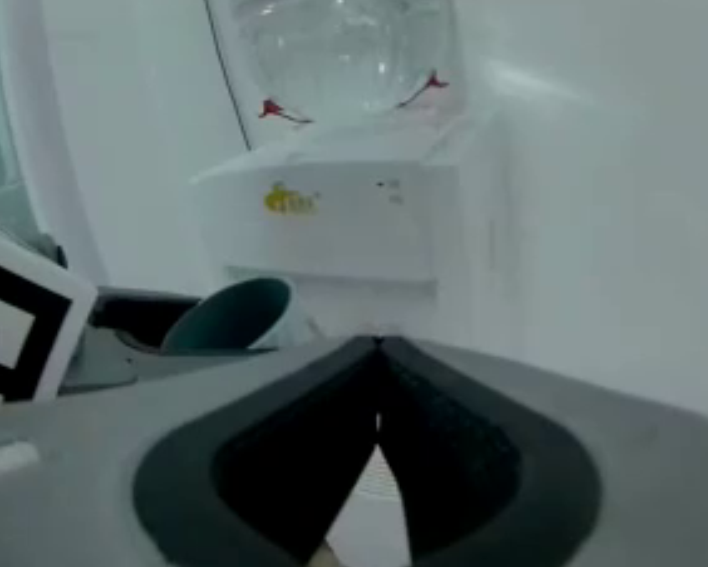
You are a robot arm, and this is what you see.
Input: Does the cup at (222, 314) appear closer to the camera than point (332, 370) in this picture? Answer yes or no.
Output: No.
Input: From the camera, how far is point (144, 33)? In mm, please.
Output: 678 mm.
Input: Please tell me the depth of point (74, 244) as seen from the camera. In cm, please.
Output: 73.0 cm.
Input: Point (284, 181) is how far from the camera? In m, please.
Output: 0.331 m.
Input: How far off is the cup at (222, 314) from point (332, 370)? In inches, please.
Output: 7.1 in.
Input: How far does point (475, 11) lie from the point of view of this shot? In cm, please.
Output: 40.9 cm.
